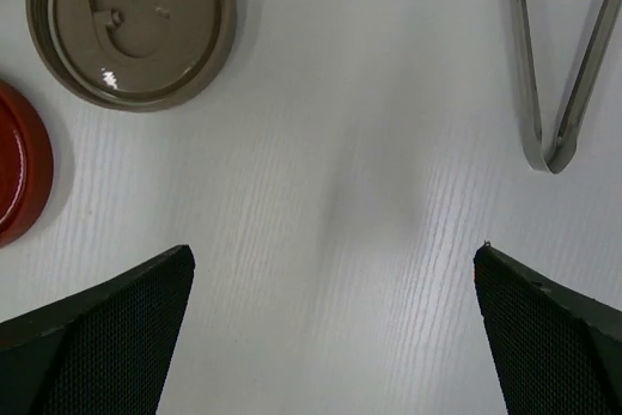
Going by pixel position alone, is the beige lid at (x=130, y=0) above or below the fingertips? above
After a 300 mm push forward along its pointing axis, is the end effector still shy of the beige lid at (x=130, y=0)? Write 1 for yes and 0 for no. 0
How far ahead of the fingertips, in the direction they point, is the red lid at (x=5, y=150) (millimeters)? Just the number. 118
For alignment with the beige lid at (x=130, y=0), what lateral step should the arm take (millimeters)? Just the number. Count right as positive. -119
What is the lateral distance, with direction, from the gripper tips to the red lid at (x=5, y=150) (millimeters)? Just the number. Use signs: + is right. -199
